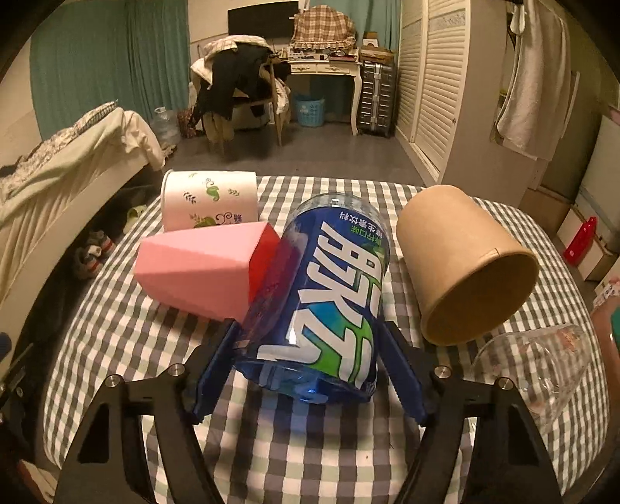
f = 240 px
* **camera range to the white leaf-print paper cup at (209, 200):** 17 centimetres
* **the pink faceted cup at (202, 268) camera range:** 12 centimetres
* **farther one between the checked table at (310, 465) and the point at (321, 152):** the point at (321, 152)
* **d(the brown paper cup at (465, 268), the white leaf-print paper cup at (209, 200)):** 18 centimetres
* **measured depth of the blue labelled plastic cup at (322, 295):** 9 centimetres
